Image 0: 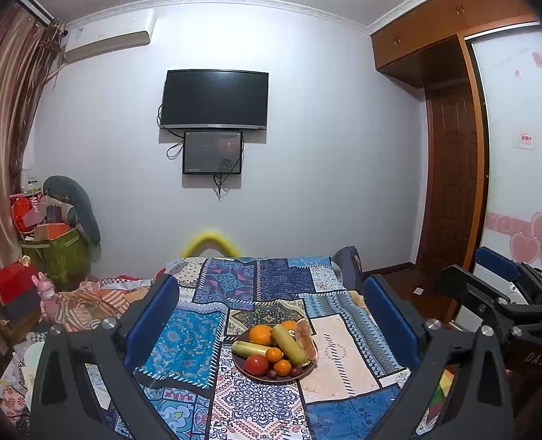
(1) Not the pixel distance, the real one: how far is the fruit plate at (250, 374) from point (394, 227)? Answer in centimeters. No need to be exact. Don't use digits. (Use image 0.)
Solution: two hundred five centimetres
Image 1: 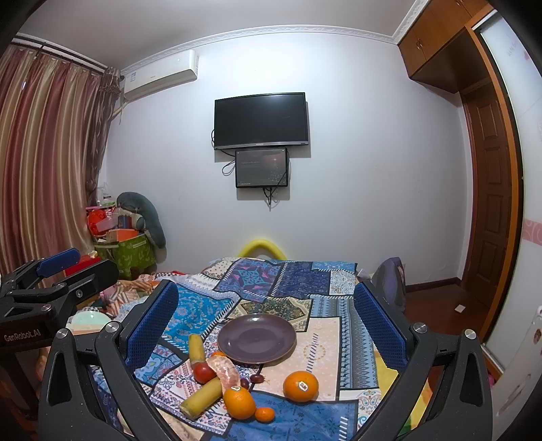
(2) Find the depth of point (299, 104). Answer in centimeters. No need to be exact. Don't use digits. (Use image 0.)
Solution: one hundred fifty-one centimetres
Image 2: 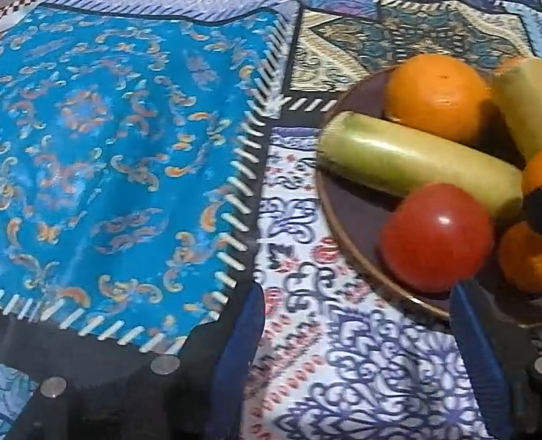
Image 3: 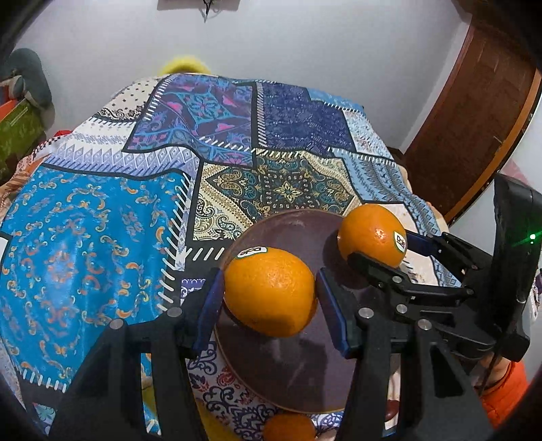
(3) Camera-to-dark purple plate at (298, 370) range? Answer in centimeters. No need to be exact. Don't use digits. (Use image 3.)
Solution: thirteen centimetres
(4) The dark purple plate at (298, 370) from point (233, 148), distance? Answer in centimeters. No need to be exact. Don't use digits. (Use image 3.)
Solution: twenty-eight centimetres
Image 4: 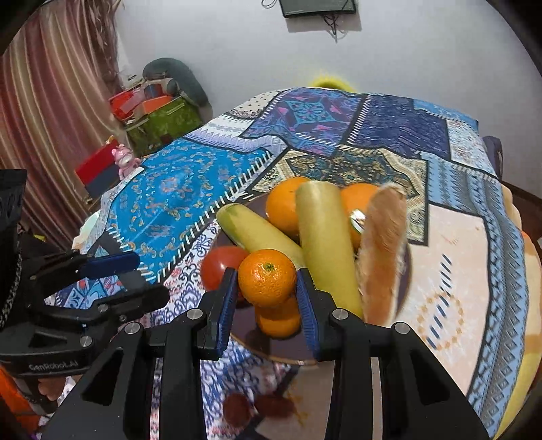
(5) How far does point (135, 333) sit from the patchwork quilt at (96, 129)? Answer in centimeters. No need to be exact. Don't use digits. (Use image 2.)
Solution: twelve centimetres
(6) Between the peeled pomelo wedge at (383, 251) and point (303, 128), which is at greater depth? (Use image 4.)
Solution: point (303, 128)
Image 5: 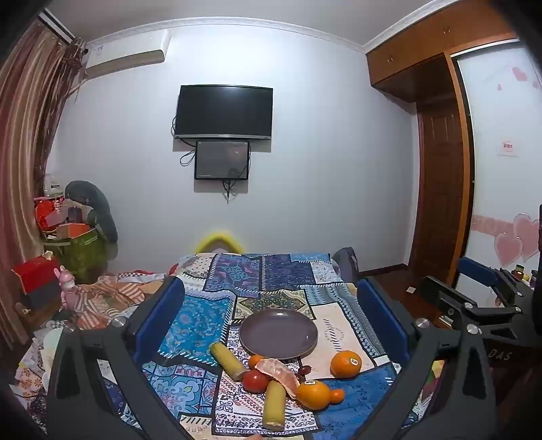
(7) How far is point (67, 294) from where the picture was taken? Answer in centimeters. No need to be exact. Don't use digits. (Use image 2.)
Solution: seventeen centimetres
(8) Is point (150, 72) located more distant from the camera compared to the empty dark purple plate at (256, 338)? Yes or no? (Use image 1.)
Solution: yes
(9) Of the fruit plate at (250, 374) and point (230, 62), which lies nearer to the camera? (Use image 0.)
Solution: the fruit plate at (250, 374)
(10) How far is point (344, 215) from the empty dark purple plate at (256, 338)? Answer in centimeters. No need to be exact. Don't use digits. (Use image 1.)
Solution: one hundred twenty-nine centimetres
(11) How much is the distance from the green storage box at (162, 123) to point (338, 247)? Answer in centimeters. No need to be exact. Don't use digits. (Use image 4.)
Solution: one hundred forty-five centimetres
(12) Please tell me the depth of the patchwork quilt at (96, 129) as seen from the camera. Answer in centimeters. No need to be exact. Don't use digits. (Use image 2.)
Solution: twenty-two centimetres
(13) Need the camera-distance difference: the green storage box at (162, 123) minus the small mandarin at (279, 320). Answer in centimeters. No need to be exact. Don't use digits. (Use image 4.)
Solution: one hundred four centimetres
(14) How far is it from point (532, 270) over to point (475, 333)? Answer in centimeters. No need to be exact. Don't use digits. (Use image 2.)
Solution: nine centimetres
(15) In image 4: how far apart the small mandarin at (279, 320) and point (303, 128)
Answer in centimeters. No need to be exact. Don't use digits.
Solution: thirty-five centimetres
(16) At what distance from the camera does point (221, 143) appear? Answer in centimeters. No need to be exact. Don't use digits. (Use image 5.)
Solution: one hundred thirty-nine centimetres
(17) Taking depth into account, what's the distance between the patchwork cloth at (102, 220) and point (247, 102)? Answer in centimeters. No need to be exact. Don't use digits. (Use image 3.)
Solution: thirty-four centimetres
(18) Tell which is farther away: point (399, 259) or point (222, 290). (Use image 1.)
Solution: point (399, 259)
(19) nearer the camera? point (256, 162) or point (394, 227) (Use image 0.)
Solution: point (256, 162)
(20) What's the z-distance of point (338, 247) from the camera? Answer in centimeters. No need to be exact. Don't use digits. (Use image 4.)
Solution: thirteen centimetres
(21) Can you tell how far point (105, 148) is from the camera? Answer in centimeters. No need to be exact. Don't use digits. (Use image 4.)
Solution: seventy-three centimetres
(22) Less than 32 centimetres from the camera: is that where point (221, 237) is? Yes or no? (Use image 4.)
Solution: yes
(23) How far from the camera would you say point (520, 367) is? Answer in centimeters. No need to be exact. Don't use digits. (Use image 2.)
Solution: seven centimetres
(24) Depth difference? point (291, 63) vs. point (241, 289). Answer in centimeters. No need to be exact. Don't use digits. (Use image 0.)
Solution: sixty-eight centimetres
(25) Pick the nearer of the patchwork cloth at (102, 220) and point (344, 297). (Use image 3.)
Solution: point (344, 297)
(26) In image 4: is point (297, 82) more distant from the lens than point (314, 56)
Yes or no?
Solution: yes
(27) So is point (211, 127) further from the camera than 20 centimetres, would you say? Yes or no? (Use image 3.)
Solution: yes
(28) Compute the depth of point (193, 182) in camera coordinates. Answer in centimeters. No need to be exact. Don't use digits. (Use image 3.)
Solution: twenty-two centimetres
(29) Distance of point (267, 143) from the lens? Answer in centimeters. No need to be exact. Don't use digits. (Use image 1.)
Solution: one hundred forty-seven centimetres
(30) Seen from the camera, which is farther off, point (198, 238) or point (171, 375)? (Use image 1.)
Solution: point (198, 238)
